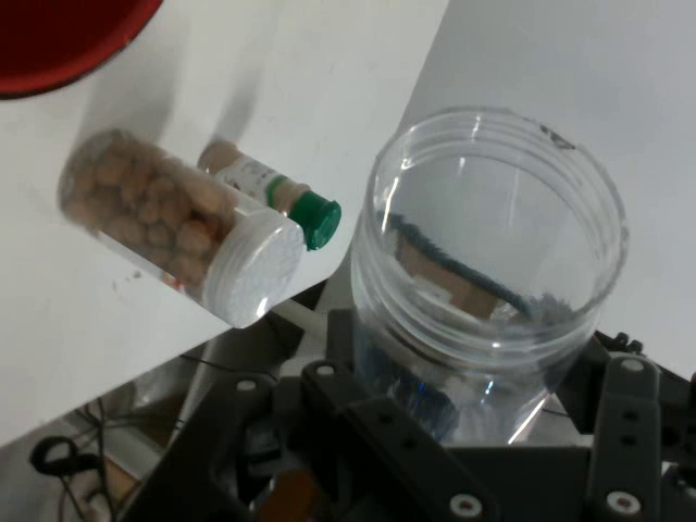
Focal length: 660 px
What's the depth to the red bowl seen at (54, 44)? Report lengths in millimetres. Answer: Around 250 mm.
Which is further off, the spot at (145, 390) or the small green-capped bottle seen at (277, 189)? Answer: Looks like the spot at (145, 390).
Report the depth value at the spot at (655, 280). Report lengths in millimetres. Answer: Looks like 974 mm.
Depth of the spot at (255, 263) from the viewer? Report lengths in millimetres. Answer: Close to 328 mm.
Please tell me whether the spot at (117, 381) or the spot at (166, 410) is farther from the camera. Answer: The spot at (166, 410) is the farther one.
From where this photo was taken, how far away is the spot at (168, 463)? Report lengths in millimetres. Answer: That's 110 mm.
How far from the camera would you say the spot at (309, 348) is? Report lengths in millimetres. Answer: 1301 mm or so.
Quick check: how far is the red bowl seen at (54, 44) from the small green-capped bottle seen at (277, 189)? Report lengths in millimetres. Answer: Approximately 203 mm.
